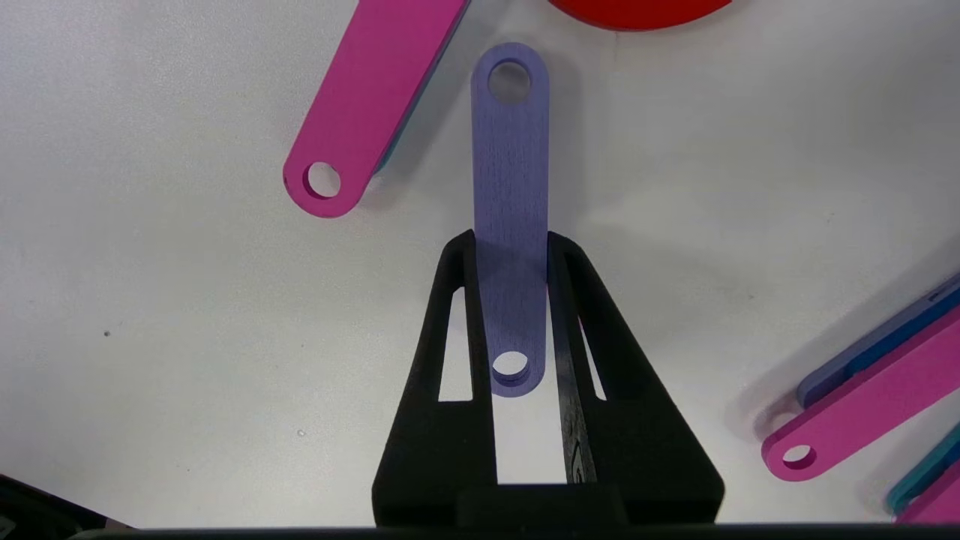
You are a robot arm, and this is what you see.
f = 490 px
Am I right that the purple strip at (x=510, y=164) is wider than 4 cm? Yes or no? no
Need the purple strip at (x=510, y=164)'s length. (Unit: cm) 9
how far between the purple strip at (x=510, y=164) and the pink strip at (x=368, y=98)
(Unit: cm) 4
